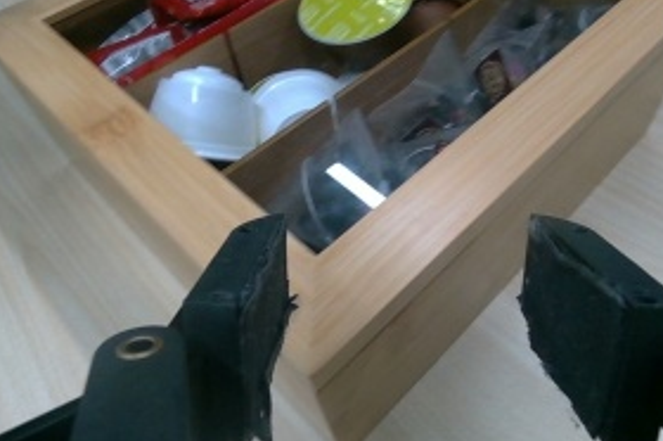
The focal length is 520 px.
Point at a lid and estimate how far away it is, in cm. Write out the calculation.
Pixel: (356, 1)
Edges: (301, 3), (410, 3)
Apparent size = 410 - 301 = 109 px
Physical size ~ 5.2 cm
Distance = focal length * physical size / apparent size = 520 * 5.2 / 109 = 24.8 cm
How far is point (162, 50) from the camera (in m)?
0.229
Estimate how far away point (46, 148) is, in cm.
30.3
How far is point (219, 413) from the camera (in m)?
0.073
